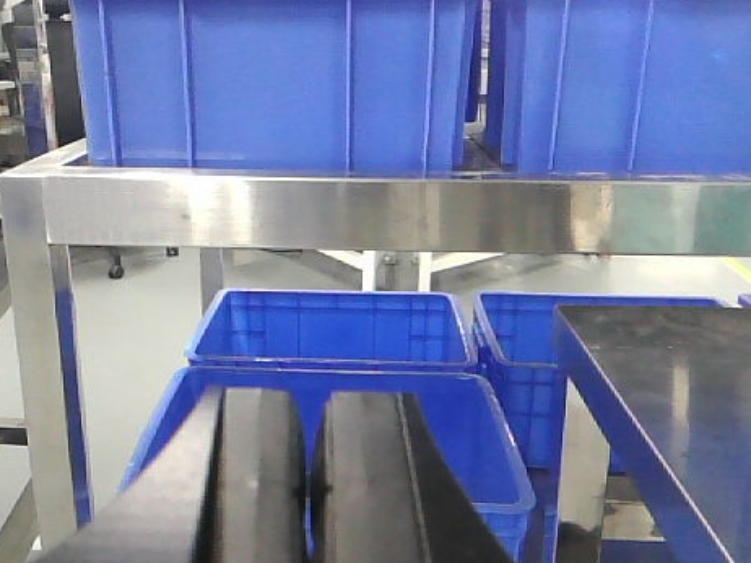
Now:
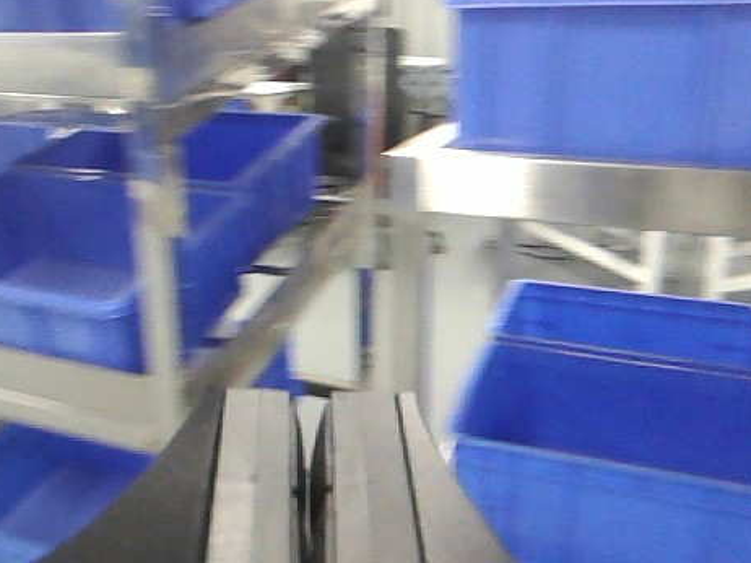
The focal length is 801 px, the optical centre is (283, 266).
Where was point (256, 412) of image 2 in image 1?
on the gripper
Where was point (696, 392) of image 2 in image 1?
hidden
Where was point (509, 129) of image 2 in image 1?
[151, 139]
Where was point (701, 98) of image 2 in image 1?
[347, 98]
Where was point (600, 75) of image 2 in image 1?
[241, 75]
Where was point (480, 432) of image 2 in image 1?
hidden
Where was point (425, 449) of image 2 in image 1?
on the gripper
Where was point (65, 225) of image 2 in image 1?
out of view
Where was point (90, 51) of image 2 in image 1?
out of view
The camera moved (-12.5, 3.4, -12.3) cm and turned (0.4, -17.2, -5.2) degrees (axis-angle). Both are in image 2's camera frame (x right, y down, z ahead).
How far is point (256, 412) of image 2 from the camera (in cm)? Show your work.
Match in image 1: it moves with the camera, so can't triangulate
Estimated depth ~ 10.8 cm
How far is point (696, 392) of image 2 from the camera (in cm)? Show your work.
Match in image 1: hidden, so can't triangulate
Estimated depth ~ 109.9 cm
